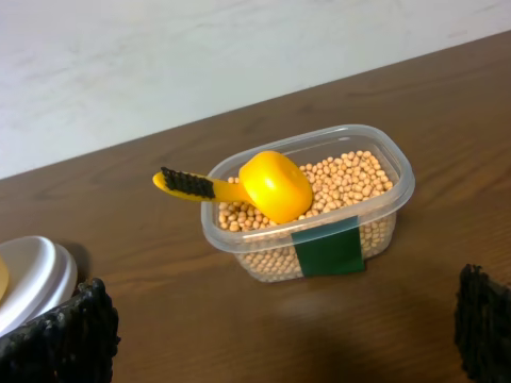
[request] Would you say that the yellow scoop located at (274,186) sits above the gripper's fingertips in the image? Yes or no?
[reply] Yes
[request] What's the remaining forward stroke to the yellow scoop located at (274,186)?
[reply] 16.6cm
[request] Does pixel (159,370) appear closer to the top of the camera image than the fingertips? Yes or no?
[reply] No
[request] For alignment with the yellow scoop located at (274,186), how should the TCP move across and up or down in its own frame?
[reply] Left 0.3cm, down 3.5cm
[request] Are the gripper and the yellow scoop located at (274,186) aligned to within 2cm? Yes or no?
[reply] No
